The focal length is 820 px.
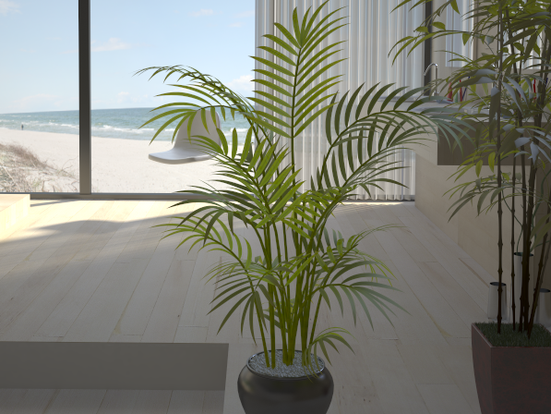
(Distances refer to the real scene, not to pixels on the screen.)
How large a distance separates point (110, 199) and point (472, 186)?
2.74m

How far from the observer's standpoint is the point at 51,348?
2995 millimetres

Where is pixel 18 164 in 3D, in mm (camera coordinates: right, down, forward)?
(-4902, -793, 15456)

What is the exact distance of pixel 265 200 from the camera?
210 cm

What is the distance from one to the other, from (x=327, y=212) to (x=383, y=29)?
3.83 metres

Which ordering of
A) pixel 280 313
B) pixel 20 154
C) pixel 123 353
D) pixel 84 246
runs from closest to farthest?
pixel 280 313
pixel 123 353
pixel 84 246
pixel 20 154

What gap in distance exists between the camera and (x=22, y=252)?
4.31m

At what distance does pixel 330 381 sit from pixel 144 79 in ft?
46.5

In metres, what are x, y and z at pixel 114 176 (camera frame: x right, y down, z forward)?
(-3.17, -0.61, 16.05)

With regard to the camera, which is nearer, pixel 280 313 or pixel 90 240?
pixel 280 313

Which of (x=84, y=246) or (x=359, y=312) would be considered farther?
(x=84, y=246)

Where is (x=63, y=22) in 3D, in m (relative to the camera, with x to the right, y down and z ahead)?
(-4.08, -3.52, 15.28)

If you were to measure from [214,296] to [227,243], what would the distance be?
3.32 ft

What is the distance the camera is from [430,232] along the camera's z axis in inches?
195

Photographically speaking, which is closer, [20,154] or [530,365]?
[530,365]

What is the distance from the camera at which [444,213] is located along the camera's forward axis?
194 inches

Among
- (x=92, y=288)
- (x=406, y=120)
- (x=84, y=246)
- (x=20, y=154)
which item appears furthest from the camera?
(x=20, y=154)

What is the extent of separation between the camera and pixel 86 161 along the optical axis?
5.88 m

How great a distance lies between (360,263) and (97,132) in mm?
14244

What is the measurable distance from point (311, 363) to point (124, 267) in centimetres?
212

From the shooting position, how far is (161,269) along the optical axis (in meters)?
4.02

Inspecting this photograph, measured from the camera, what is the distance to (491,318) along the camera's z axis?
3.34 m

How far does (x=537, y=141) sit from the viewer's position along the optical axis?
223cm
